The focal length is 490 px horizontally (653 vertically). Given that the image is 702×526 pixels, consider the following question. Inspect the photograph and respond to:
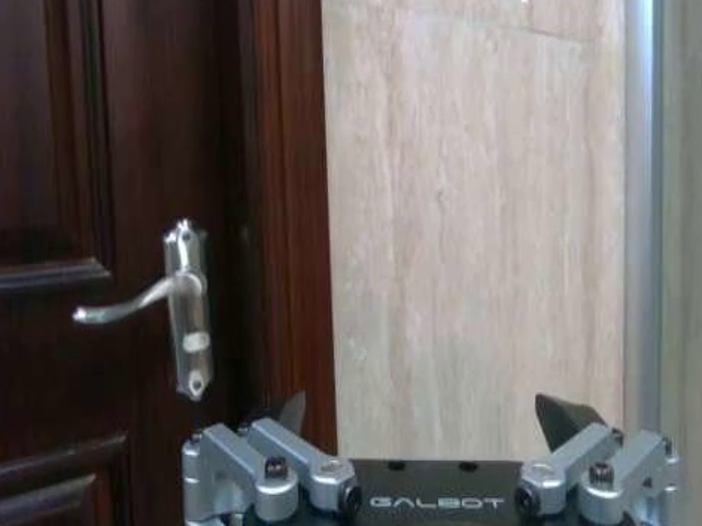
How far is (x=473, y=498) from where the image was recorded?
0.128 metres

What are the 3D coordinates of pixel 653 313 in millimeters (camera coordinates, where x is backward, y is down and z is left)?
(-686, 57, -452)

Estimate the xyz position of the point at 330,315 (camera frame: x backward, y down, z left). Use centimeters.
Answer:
(-48.8, 3.8, 1.9)

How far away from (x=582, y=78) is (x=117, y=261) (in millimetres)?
597

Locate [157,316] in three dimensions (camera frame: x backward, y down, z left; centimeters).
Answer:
(-53.7, 4.2, 20.3)

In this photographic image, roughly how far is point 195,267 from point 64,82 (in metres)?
0.179

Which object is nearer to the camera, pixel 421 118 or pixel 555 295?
pixel 421 118

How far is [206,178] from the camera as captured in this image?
55.0 centimetres

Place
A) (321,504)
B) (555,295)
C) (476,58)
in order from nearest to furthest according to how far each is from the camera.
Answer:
(321,504) → (476,58) → (555,295)

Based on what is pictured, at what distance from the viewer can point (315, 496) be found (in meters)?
0.129

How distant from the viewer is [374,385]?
1.754 feet

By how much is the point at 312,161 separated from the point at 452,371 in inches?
10.01

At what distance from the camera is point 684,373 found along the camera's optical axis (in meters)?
0.748

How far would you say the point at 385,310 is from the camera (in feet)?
1.752

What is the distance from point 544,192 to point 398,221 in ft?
0.733

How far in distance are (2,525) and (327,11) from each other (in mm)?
483

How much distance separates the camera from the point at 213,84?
21.50 inches

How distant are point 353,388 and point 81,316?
265 mm

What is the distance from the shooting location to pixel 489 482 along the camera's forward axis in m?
0.135

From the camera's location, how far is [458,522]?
119 mm

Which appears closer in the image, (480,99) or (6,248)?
(6,248)

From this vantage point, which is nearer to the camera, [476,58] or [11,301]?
[11,301]

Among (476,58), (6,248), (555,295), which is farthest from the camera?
(555,295)
